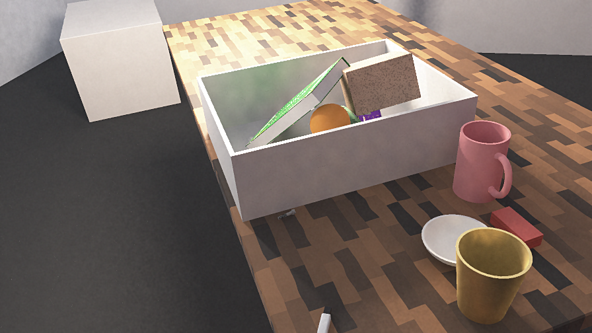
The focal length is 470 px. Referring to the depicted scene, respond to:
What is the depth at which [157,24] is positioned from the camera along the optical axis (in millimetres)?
2479

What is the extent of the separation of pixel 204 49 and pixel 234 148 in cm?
57.0

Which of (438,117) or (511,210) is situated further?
(438,117)

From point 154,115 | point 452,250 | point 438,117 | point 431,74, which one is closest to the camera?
point 452,250

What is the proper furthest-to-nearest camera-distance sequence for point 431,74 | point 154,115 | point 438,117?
point 154,115 → point 431,74 → point 438,117

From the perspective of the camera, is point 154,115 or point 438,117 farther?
point 154,115

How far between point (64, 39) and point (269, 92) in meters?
1.87

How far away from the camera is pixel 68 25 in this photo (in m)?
2.55

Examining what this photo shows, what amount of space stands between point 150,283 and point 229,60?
0.83 m

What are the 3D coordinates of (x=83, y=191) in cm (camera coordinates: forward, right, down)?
(208.8, -94.3, 11.0)

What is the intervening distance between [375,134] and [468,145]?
13.3 centimetres

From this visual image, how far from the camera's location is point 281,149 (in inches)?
26.41

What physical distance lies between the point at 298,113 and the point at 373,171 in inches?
5.99

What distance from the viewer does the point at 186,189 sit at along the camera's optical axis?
203.8 cm

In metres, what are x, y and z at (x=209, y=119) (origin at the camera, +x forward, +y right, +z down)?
(0.833, -0.153, -0.083)

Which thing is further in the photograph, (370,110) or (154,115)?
(154,115)

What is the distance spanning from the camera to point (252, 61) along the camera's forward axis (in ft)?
4.11

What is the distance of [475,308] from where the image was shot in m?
0.53

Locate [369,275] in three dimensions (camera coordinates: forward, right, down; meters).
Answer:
(0.611, 0.096, 0.141)

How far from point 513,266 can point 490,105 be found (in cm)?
50.9

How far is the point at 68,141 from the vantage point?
247.7cm

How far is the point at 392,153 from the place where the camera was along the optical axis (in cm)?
74.5

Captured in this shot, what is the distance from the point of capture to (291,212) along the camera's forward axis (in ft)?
2.35
